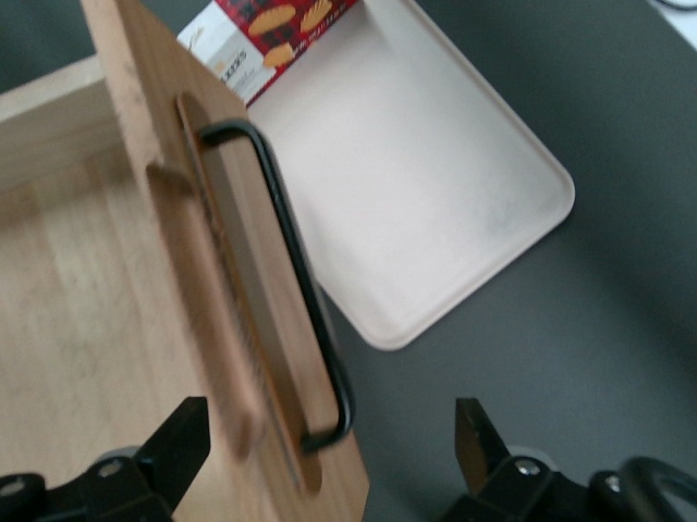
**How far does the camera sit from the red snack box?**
Approx. 39.7 cm.

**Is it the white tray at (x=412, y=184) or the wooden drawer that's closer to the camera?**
The wooden drawer.

